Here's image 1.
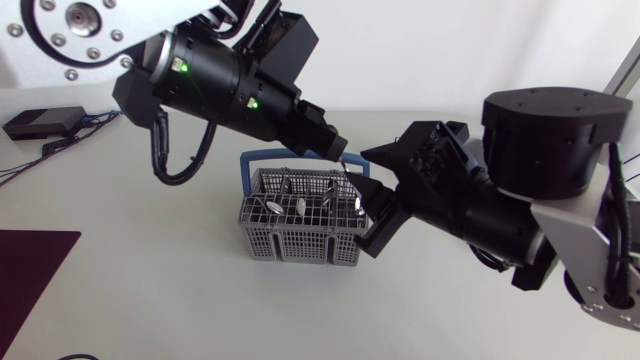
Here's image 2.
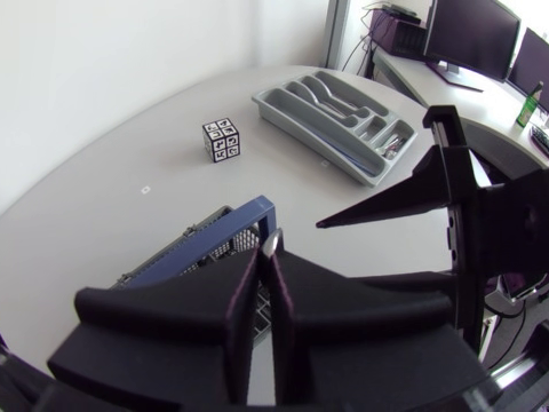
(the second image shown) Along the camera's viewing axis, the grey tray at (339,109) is 66.6 cm out.
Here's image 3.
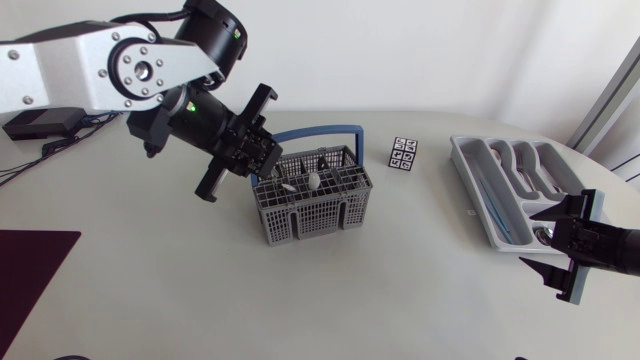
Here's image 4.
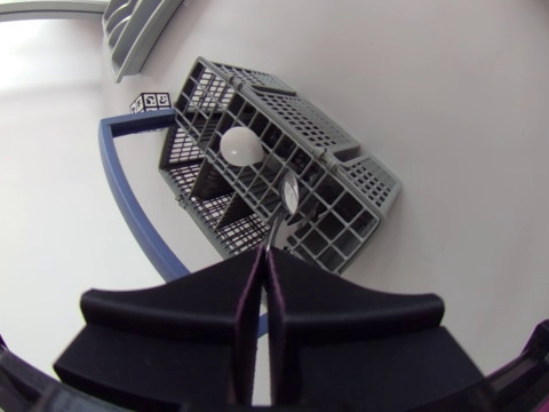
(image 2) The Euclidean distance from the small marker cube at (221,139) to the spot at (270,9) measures 65.3 cm.
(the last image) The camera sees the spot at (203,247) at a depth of 48.6 cm.
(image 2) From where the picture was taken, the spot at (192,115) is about 62.9 cm away.
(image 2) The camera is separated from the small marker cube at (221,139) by 49.0 cm.
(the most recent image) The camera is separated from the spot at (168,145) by 27.5 cm.
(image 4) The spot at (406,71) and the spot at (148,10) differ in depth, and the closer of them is the spot at (406,71).
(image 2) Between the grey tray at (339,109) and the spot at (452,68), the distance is 99.1 cm.
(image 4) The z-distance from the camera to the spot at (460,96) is 18.9 cm.
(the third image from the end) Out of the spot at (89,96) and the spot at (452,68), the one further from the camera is the spot at (452,68).
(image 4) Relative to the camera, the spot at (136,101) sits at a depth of 40.1 cm.
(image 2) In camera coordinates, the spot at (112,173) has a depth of 49.6 cm.
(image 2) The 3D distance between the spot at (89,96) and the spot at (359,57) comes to 141.5 cm.
